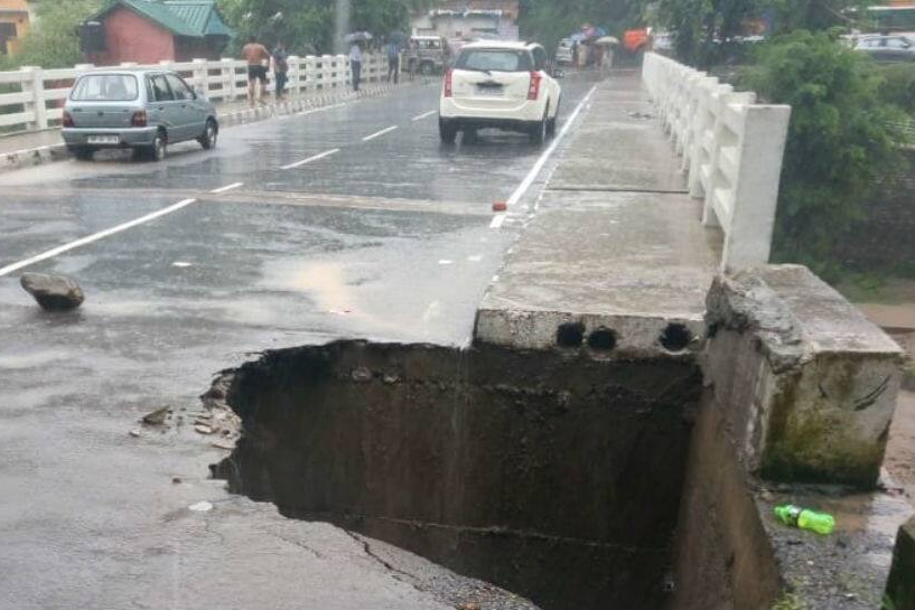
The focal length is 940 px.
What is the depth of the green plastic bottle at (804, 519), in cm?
389.7
